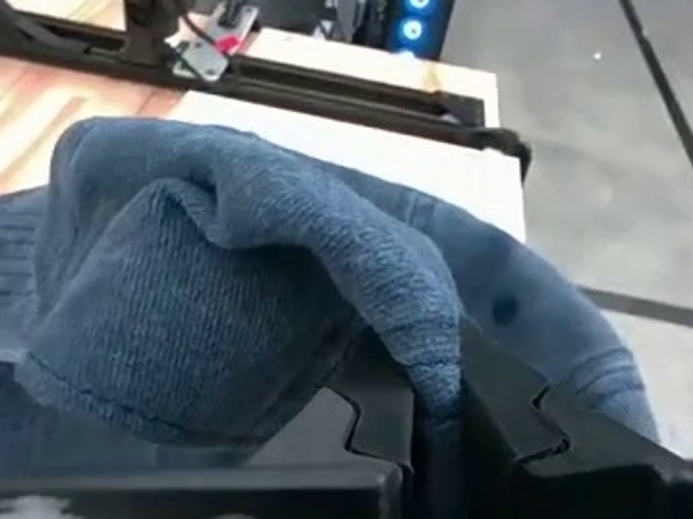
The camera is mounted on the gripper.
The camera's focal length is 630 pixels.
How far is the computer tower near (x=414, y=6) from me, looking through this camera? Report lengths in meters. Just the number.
2.19

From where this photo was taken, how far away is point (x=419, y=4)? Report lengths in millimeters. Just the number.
2175

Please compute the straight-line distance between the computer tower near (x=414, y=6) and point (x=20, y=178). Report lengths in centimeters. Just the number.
189

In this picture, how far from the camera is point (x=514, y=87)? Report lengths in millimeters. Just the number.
2640

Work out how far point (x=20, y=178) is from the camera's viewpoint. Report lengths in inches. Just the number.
22

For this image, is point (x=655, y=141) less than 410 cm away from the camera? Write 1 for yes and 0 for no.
1

